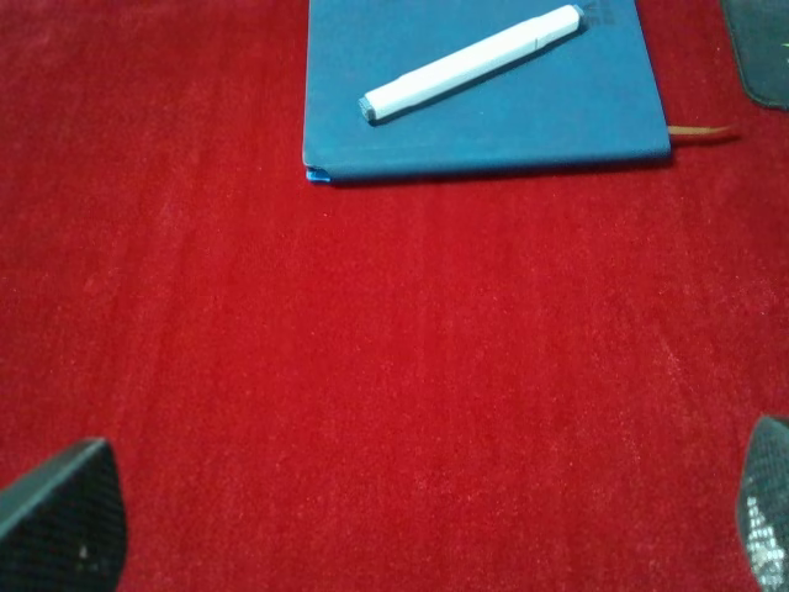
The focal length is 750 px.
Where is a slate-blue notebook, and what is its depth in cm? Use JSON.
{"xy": [493, 125], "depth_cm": 44.0}
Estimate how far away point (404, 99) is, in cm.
44.0
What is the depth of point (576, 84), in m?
0.451
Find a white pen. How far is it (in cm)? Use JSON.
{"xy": [469, 62], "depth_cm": 44.8}
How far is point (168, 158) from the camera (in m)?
0.463
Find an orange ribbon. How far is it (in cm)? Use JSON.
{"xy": [703, 130], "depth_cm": 43.5}
